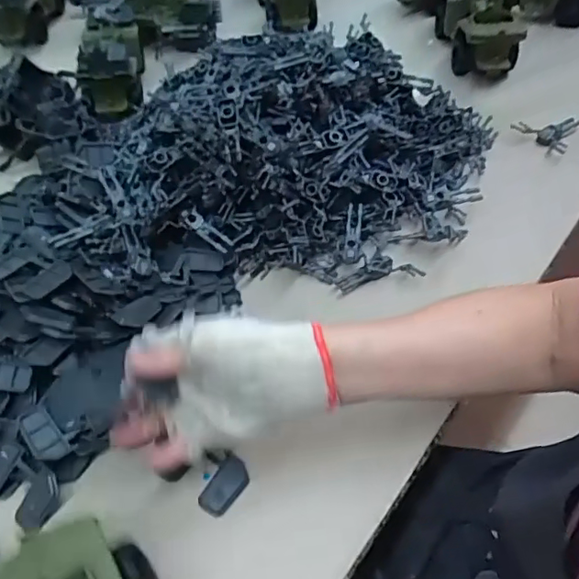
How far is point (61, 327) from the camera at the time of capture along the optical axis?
0.438 meters

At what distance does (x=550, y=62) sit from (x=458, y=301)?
22.32 inches

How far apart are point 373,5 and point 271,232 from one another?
2.045 ft

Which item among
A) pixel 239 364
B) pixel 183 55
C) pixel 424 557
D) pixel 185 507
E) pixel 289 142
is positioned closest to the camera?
pixel 239 364

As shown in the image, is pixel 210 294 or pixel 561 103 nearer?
pixel 210 294

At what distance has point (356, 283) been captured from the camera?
1.781 ft

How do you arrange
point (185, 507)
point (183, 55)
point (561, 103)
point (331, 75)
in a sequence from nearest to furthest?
point (185, 507)
point (331, 75)
point (561, 103)
point (183, 55)

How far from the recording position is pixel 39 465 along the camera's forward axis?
15.62 inches

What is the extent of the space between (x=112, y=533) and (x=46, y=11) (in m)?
0.864

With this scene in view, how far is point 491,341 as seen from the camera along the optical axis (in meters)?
0.391

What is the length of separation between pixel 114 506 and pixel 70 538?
0.090 metres

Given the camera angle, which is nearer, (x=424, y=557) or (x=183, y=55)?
(x=424, y=557)

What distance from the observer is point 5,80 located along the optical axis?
0.667m

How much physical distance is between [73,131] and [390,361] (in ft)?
1.597

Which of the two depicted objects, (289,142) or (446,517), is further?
(289,142)

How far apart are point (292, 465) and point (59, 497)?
180mm

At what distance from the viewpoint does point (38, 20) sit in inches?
34.29

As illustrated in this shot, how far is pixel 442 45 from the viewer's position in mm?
851

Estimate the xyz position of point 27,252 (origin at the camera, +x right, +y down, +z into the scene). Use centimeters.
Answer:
(-22.7, -3.2, 47.2)

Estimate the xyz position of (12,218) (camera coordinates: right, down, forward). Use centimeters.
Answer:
(-25.8, -6.6, 50.8)

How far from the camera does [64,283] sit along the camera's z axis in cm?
45.5

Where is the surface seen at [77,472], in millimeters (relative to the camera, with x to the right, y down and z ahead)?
(-165, 142, 418)

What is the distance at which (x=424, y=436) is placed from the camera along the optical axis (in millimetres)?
453
